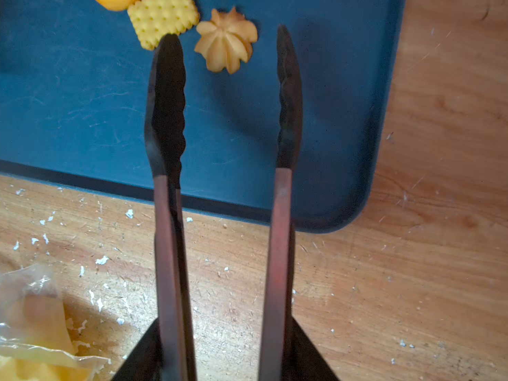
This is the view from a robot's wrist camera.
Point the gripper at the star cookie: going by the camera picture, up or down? Looks like up.
